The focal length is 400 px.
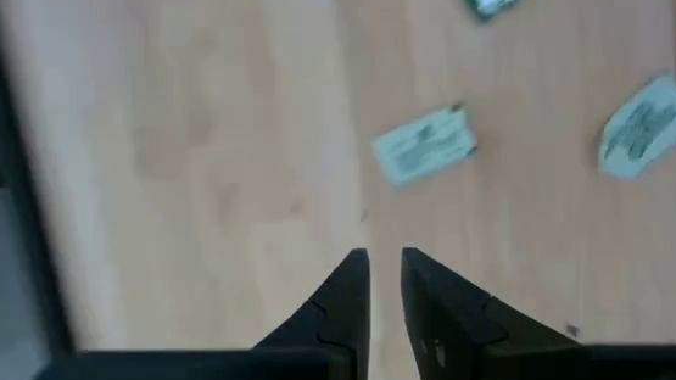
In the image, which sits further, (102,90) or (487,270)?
(102,90)

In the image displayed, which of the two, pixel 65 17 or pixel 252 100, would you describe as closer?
pixel 252 100

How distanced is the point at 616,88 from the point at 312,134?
18.3 cm

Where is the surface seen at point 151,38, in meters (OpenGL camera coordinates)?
(-0.139, 0.113, -0.295)

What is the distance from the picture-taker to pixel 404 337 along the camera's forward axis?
27.8cm

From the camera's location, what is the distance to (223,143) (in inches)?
11.50

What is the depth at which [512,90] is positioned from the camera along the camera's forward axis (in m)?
0.231

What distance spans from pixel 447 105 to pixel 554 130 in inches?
2.51

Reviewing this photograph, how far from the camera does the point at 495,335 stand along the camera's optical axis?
2.36 inches

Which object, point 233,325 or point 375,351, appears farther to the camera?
point 233,325

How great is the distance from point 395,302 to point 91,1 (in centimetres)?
32.3

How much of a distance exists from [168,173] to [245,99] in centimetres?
8.9

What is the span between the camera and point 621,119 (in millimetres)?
216

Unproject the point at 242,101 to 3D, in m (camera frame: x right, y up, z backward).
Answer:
(-0.068, 0.063, -0.282)

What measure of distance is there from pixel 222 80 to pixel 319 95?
0.075 m

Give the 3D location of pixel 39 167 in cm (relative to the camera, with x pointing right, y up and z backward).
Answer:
(-26.1, 2.0, -34.5)

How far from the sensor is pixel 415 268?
0.090 meters

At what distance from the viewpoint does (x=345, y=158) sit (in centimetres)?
26.8

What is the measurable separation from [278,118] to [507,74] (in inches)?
5.91

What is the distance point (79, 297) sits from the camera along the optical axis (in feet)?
1.175

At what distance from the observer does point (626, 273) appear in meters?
0.230
